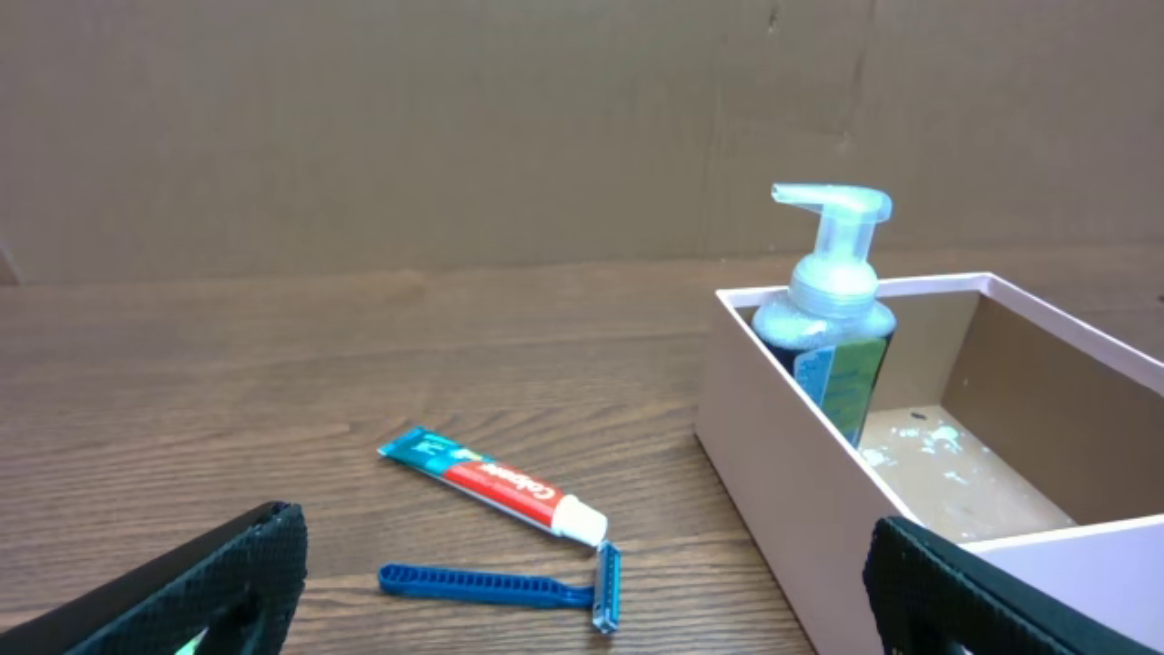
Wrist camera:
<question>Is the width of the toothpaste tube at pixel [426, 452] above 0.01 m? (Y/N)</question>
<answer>Y.</answer>
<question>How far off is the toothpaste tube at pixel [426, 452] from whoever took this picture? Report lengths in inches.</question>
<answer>About 13.7 in from the camera.</answer>
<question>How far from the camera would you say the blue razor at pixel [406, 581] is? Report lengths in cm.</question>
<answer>Roughly 27.4 cm.</answer>
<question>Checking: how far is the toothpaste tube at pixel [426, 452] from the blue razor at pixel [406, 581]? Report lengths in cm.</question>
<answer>It comes to 8.7 cm.</answer>
